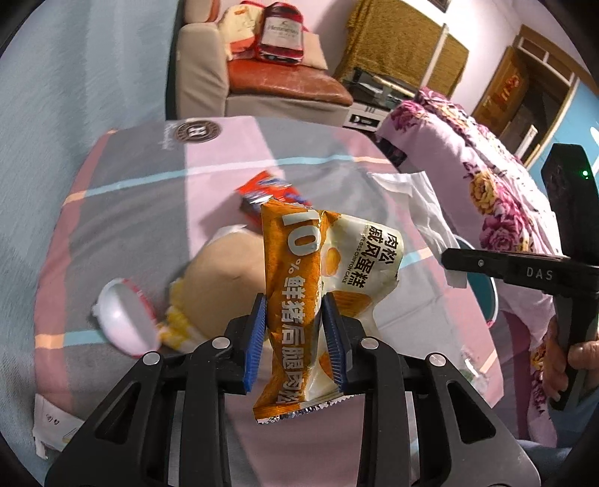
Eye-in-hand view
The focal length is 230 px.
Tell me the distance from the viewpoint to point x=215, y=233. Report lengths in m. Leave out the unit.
0.234
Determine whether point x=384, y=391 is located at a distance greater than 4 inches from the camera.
No.
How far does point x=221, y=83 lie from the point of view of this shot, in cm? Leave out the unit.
77.3
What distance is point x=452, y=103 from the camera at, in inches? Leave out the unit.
27.4
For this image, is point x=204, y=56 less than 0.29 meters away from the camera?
No.
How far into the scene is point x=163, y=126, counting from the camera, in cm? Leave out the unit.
33.0
